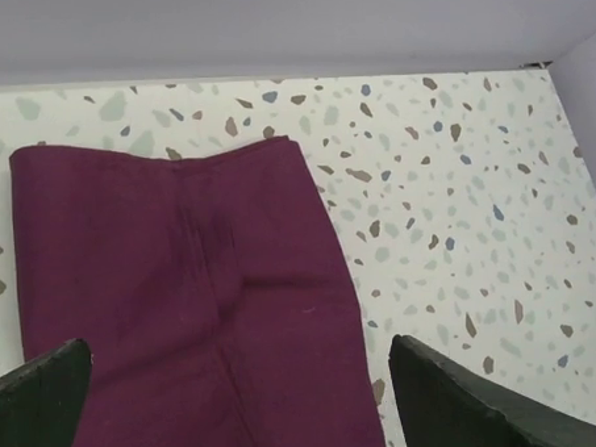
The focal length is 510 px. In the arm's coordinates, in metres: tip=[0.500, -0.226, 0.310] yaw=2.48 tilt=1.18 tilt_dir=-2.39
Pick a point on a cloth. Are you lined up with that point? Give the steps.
Cloth: pixel (200, 276)
Where the gripper would land, going straight down: (132, 390)
Error right in the image ≈ 0.050 m
Error up in the image ≈ 0.095 m
Image right, in the arm's axes = (cos(yaw), sin(yaw)) = (cos(2.48), sin(2.48)) = (-0.789, 0.614)
Image up, in the arm's axes = (-sin(yaw), cos(yaw)) = (-0.614, -0.789)
Move = error right * image right + error up * image up = 0.050 * (-0.789, 0.614) + 0.095 * (-0.614, -0.789) = (-0.098, -0.044) m
New position = tip + move = (0.500, -0.226) + (-0.098, -0.044) = (0.402, -0.270) m
Length of the move = sqrt((-0.098)^2 + (-0.044)^2) = 0.107 m
Lined up (within 0.02 m)? 0.107 >= 0.02, so no
